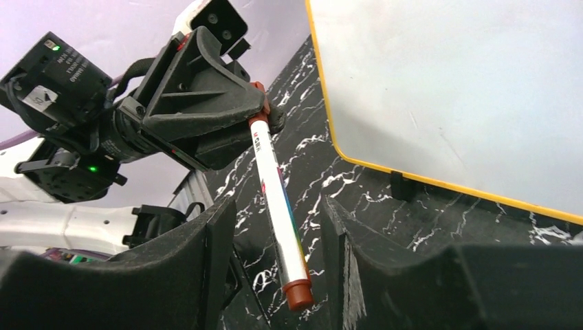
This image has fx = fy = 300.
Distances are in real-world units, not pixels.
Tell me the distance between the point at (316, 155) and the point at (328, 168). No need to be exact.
around 40 millimeters
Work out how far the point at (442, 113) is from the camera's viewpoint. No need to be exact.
around 250 millimeters
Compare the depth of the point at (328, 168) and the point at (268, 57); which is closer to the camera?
the point at (328, 168)
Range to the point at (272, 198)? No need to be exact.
around 127 millimeters
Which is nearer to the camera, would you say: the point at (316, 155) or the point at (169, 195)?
the point at (316, 155)
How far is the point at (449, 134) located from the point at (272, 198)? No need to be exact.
around 194 millimeters
